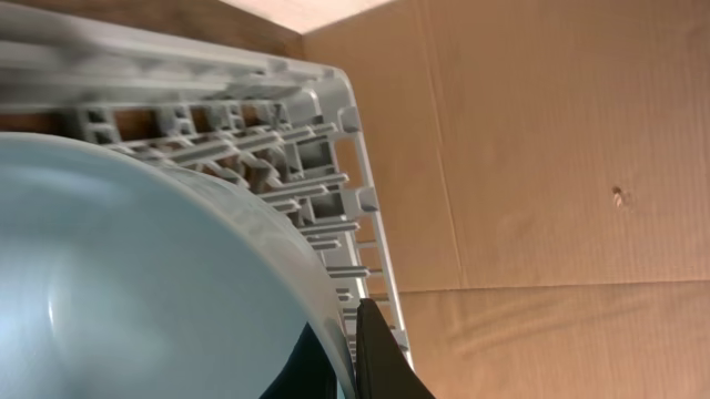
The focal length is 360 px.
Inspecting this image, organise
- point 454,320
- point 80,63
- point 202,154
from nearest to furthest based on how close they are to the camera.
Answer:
point 80,63
point 202,154
point 454,320

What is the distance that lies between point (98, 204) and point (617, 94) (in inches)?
19.27

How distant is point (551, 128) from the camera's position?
16.94 inches

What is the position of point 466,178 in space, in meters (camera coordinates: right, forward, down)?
(0.153, 0.480, -0.025)

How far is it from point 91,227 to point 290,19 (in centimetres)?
42.6

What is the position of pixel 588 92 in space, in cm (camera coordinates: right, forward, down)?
(27.2, 41.0, -12.1)

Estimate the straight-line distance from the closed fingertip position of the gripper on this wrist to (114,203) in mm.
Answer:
87

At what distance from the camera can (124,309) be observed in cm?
12.9

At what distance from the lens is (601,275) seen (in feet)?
1.455

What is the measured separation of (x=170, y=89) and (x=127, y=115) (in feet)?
0.127

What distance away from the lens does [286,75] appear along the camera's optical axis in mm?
312

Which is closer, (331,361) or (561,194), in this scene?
(331,361)

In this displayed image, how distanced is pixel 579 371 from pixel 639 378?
65 mm

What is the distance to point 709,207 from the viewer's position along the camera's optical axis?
0.390 meters

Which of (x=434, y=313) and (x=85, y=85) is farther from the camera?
(x=434, y=313)

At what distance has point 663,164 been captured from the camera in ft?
1.301

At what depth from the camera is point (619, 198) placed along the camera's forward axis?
41.9 centimetres

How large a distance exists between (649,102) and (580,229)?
0.522 feet

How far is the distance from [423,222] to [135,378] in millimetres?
431

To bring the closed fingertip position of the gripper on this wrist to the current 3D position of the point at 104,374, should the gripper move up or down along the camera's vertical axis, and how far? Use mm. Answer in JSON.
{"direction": "down", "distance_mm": 26}

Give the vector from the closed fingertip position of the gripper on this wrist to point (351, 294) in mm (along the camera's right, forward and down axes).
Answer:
(0, 355, 86)

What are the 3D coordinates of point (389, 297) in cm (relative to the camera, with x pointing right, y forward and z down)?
(4.8, 44.7, 12.4)

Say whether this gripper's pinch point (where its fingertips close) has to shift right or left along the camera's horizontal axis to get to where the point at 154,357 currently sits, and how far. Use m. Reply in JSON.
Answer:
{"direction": "left", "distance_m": 0.070}

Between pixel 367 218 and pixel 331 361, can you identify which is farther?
pixel 367 218

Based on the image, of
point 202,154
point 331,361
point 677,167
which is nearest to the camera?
point 331,361

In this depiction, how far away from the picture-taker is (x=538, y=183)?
17.65 inches

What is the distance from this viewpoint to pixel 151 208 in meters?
0.120
